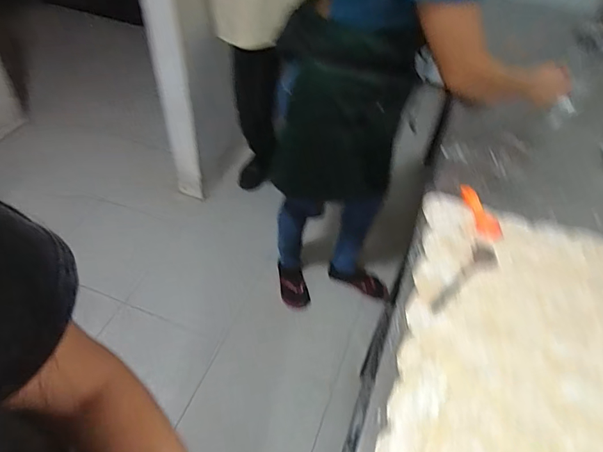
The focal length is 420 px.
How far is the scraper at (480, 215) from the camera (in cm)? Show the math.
Edges: (467, 185), (492, 241)
Physical span ≈ 11.4 cm
Span in pixels = √((492 − 467)² + (241 − 185)²) = 61 px
Distance from the camera = focal length × physical span ÷ span in pixels = 420 × 11.4 ÷ 61 = 78.5 cm
